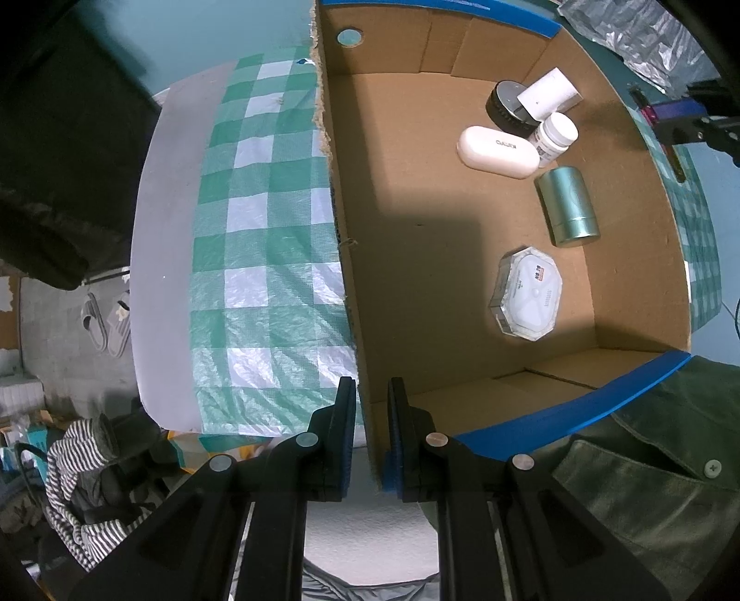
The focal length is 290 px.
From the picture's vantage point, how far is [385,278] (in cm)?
19.9

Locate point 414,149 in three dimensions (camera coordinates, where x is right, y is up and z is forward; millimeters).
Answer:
(38, 134, 205)

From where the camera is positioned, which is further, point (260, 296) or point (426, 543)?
point (426, 543)

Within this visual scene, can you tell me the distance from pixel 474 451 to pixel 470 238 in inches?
6.21

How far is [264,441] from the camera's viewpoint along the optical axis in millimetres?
193

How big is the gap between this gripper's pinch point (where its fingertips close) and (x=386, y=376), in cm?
6.7

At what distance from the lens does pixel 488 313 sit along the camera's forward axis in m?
0.201

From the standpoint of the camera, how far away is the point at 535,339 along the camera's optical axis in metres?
0.183

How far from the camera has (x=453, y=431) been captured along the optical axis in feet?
0.394

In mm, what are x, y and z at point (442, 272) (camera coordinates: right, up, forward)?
(54, 28, 201)

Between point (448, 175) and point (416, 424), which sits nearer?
point (416, 424)

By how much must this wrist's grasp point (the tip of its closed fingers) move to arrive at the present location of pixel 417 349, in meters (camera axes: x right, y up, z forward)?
(0.035, 0.007, 0.067)

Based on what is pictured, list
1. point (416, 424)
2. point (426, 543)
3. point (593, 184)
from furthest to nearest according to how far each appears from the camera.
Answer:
point (426, 543) → point (593, 184) → point (416, 424)

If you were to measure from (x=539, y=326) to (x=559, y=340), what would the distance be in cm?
4.5

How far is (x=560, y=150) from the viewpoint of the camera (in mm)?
170

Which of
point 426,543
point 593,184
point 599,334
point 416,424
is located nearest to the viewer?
point 416,424

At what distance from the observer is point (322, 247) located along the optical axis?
20.0 centimetres

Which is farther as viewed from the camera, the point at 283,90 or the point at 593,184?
the point at 283,90

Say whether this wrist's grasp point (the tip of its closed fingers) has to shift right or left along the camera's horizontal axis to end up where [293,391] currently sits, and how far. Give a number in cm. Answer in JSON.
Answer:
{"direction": "left", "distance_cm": 5.4}

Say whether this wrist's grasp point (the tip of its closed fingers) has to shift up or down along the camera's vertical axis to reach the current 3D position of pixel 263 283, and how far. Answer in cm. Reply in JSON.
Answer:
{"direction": "up", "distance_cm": 5.5}

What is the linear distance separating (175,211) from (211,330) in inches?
4.52

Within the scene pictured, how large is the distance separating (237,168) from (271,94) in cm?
9.2

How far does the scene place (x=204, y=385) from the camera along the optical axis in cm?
19.2

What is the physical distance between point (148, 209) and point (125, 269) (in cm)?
100.4

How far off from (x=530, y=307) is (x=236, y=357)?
8.65 inches

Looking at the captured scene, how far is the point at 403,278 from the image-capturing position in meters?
0.199

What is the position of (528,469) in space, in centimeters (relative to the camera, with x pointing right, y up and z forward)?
(4.5, -4.4, 6.1)
